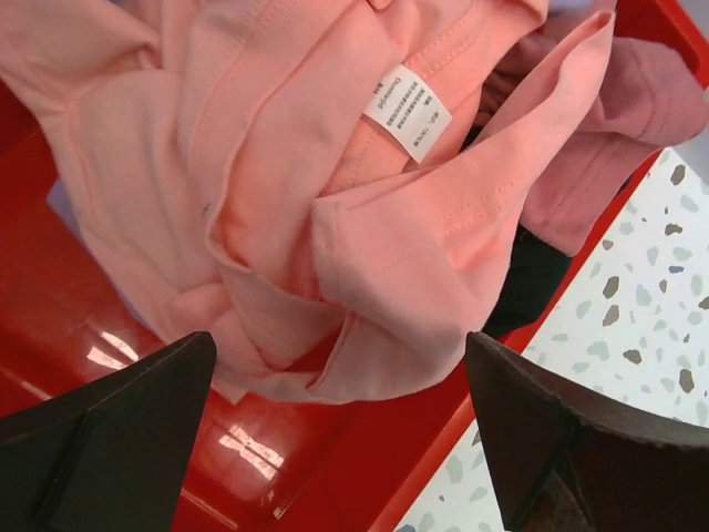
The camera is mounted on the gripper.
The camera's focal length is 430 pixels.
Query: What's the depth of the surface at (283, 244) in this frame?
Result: 15.8 cm
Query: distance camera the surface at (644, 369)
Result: 35.0 cm
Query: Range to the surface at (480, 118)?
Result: 19.8 cm
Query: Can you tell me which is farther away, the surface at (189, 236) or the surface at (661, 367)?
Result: the surface at (661, 367)
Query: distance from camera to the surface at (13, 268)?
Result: 23.3 cm
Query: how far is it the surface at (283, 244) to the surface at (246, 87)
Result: 5.8 cm
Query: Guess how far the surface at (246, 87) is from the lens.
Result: 15.5 cm
